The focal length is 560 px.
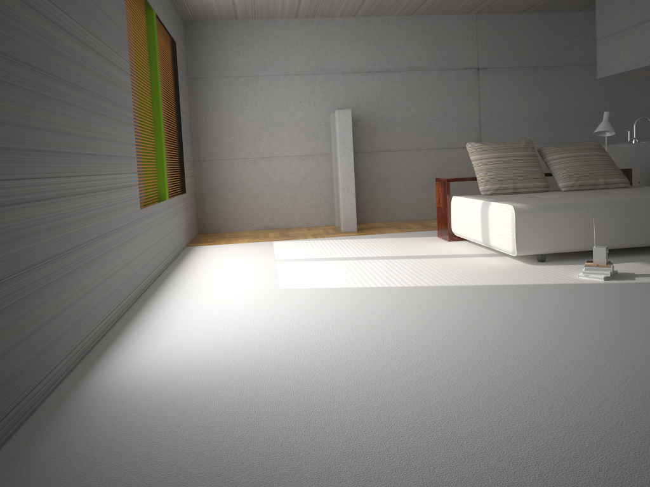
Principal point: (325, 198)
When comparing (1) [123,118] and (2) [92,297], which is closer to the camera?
(2) [92,297]

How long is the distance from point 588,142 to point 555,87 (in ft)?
3.47

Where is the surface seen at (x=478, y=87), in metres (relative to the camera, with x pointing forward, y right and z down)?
(8.77, 2.40, -1.73)

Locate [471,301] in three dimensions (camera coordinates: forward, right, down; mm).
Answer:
(3714, 968, 682)

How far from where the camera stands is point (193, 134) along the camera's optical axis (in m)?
8.32

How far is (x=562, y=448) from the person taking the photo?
1828 mm

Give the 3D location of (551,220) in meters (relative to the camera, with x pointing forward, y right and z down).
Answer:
(4.81, 1.94, 0.19)

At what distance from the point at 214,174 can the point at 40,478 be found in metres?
6.75

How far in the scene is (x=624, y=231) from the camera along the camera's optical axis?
4888mm

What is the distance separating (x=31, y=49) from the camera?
2502 millimetres

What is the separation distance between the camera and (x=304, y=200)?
856 cm

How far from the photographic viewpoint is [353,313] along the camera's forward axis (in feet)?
11.7

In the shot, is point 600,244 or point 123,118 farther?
point 600,244

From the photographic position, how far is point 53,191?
267cm

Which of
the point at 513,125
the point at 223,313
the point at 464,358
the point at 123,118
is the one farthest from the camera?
the point at 513,125

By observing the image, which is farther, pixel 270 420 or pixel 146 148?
pixel 146 148

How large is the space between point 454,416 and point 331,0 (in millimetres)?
6521

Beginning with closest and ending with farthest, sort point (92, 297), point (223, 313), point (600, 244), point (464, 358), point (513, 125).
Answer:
1. point (464, 358)
2. point (92, 297)
3. point (223, 313)
4. point (600, 244)
5. point (513, 125)

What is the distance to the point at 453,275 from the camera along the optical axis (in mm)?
4552

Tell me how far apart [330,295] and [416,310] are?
755 mm

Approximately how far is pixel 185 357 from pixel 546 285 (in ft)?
8.50

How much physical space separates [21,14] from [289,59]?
20.3ft

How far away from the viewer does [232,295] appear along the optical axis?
4.23m
